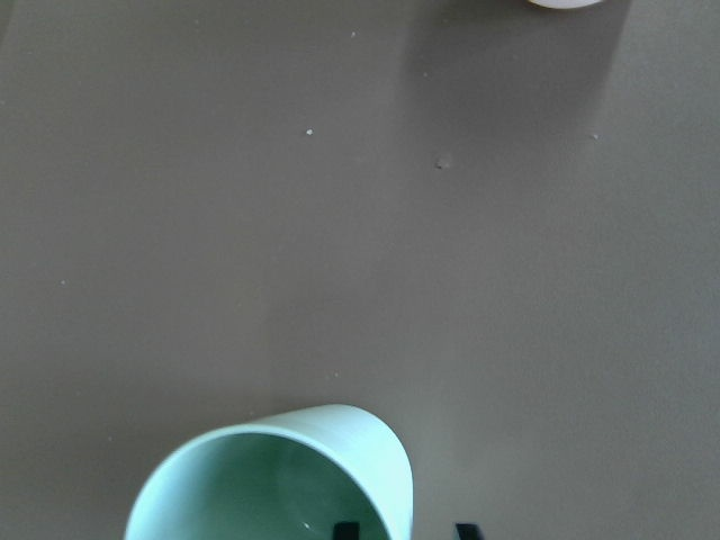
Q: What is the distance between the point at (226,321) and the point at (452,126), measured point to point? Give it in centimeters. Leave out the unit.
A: 12.5
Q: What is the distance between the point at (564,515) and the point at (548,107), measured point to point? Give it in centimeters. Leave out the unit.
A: 15.3
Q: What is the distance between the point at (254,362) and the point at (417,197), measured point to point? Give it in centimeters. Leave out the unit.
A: 9.8
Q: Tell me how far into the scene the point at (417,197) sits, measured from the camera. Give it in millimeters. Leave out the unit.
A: 210
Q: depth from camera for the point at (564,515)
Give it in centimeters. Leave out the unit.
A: 19.0
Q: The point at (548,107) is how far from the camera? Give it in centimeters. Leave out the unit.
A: 20.0
